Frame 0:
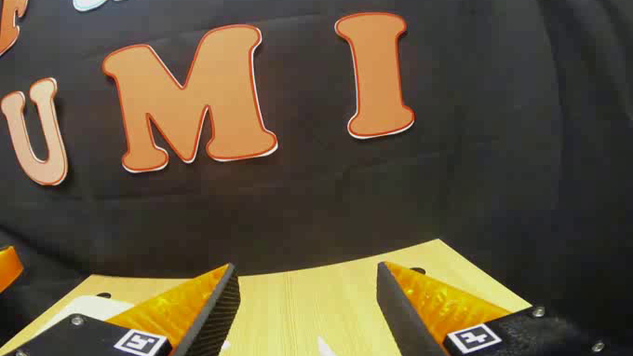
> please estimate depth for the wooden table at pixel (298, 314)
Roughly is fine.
From where the picture was taken, the wooden table at pixel (298, 314) is about 569 millimetres away.
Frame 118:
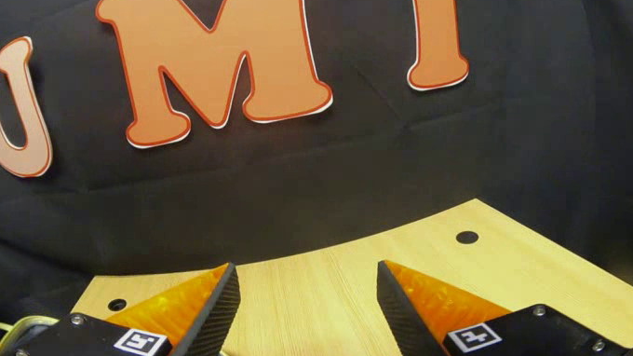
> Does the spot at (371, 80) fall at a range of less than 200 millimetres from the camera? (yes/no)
No
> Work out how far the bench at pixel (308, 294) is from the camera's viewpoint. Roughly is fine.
From where the picture was taken, the bench at pixel (308, 294) is about 549 millimetres away.
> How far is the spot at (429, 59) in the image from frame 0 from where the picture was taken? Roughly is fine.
The depth of the spot at (429, 59) in the image from frame 0 is 594 millimetres.
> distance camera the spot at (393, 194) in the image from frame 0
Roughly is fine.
The spot at (393, 194) in the image from frame 0 has a depth from the camera of 704 millimetres.
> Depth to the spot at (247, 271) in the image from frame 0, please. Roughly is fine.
The spot at (247, 271) in the image from frame 0 is at a depth of 730 millimetres.
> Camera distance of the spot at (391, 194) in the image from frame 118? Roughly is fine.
Looking through the camera, the spot at (391, 194) in the image from frame 118 is about 634 millimetres away.
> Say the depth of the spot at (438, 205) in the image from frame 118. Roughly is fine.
From the look of it, the spot at (438, 205) in the image from frame 118 is 700 millimetres from the camera.
